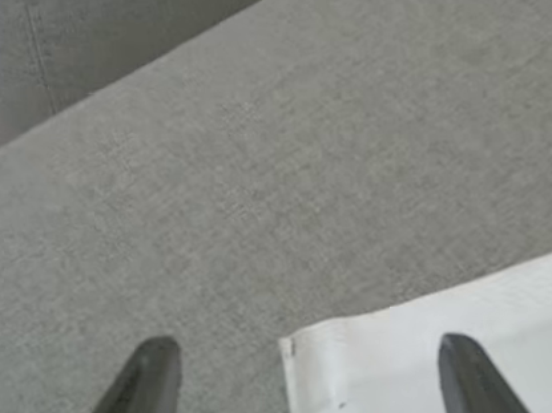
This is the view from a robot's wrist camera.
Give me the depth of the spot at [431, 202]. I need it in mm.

Close to 173 mm.

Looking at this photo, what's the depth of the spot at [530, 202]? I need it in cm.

That's 17.1 cm.

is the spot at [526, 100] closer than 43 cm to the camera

yes

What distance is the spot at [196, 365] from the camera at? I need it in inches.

6.0 in or so.

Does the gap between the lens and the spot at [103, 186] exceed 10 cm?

yes

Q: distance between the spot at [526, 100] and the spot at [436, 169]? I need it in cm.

Somewhere around 3.6 cm.

